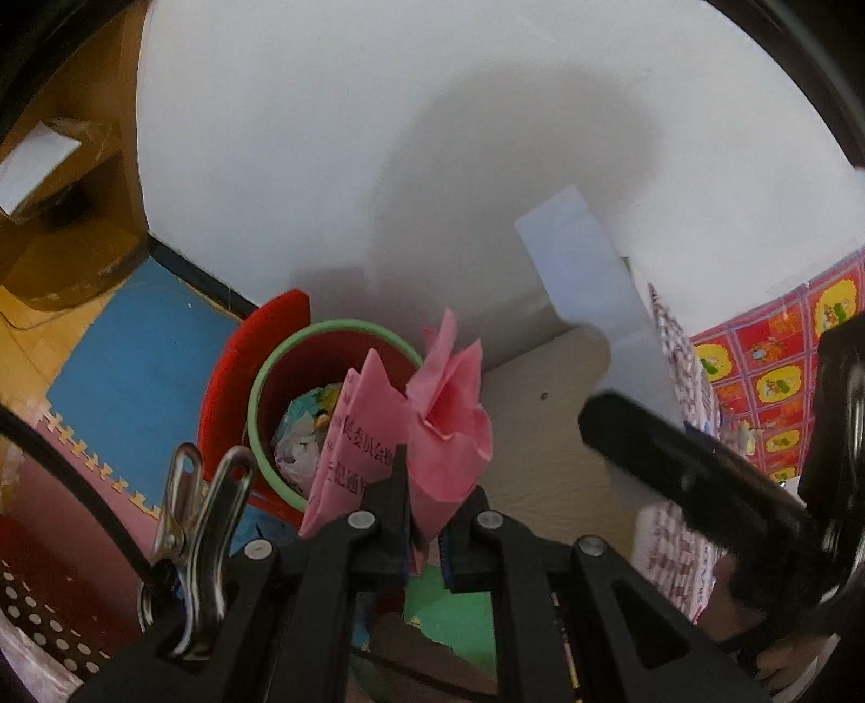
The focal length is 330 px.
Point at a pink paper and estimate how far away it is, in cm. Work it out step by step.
Position in the image: (448, 425)
Opposite edges: (408, 441), (491, 440)
Span in the image = sqrt((491 - 408)**2 + (441 - 440)**2) = 83 px
True span ~ 2.1 cm
Distance from the camera = focal length * true span / span in the image = 330 * 2.1 / 83 = 8.3 cm
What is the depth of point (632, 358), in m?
0.086
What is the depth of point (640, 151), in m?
0.226
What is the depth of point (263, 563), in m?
0.061
